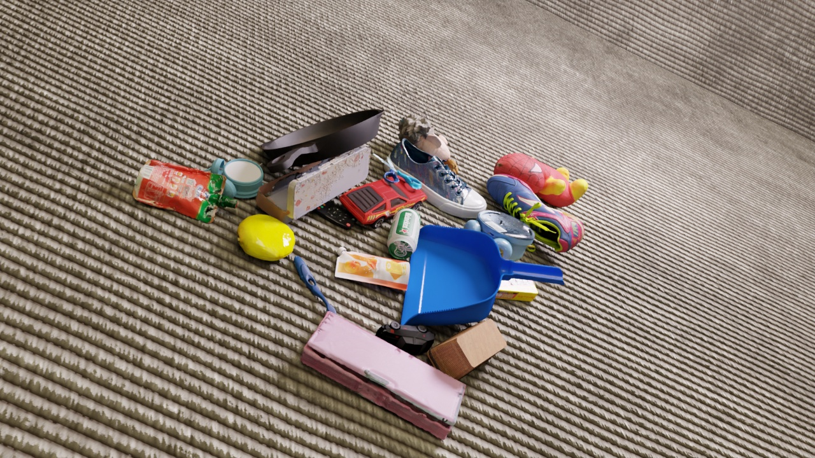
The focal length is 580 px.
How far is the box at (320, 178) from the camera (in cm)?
104.0
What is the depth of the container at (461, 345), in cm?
89.1
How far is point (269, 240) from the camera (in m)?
0.913
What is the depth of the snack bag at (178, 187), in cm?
93.8
